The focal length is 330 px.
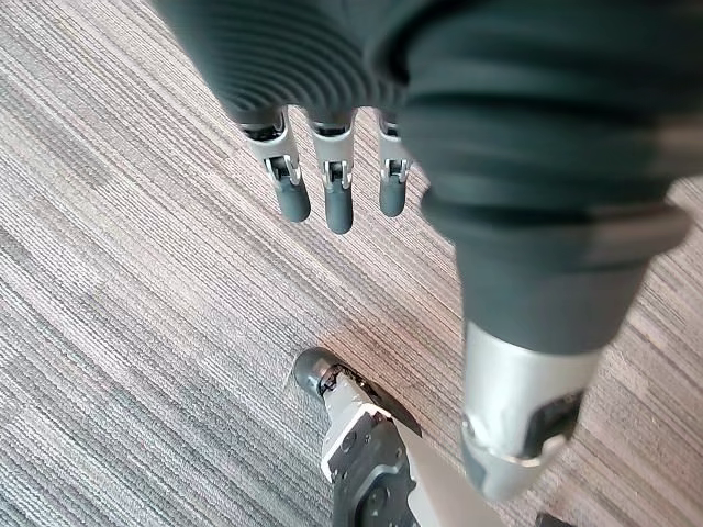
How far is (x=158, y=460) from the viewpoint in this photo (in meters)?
0.420

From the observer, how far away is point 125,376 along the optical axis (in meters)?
0.437

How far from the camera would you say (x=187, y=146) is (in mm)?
518

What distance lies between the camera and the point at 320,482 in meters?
0.445

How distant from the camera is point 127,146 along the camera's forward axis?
500 mm

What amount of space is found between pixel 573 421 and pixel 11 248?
646 mm

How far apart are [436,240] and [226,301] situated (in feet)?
1.124

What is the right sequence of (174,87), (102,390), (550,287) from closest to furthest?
(550,287), (102,390), (174,87)

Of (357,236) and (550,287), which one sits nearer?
(550,287)

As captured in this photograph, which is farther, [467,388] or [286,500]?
[286,500]

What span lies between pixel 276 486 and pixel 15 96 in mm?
682

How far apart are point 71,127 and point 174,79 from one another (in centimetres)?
16.8

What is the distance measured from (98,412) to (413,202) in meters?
0.540

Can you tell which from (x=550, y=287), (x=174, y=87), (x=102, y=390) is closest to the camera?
(x=550, y=287)

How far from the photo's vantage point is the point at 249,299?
1.590 feet

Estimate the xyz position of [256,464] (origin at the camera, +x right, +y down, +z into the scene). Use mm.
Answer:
(-139, 256, 438)

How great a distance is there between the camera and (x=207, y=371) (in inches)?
17.94

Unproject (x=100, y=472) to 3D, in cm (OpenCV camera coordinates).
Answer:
(-32.4, 24.9, 40.6)

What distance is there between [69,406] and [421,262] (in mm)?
519

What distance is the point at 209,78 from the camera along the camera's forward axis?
0.074m

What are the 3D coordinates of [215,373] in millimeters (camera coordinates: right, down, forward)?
(-201, 140, 457)

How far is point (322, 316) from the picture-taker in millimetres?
490

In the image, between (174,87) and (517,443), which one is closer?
(517,443)
